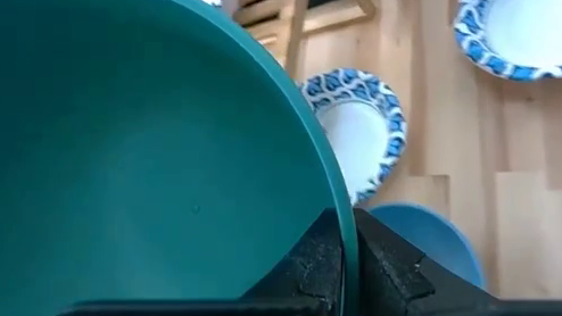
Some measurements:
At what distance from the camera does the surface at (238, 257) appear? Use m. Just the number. 0.141
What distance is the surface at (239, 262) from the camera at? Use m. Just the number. 0.140
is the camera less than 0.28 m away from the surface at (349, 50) no
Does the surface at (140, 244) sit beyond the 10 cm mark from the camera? yes
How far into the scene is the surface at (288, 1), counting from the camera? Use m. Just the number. 0.346
